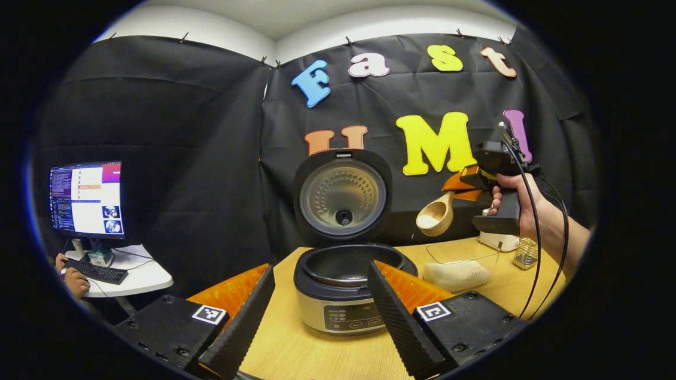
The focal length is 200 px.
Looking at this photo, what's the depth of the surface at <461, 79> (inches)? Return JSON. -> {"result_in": 23.3}
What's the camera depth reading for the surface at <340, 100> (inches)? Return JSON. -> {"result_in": 34.1}
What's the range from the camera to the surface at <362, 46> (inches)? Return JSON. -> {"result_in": 30.8}
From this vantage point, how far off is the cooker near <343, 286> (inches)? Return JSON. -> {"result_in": 9.6}
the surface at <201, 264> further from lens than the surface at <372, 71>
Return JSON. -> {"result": false}
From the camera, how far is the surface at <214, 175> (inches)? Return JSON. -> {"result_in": 30.1}
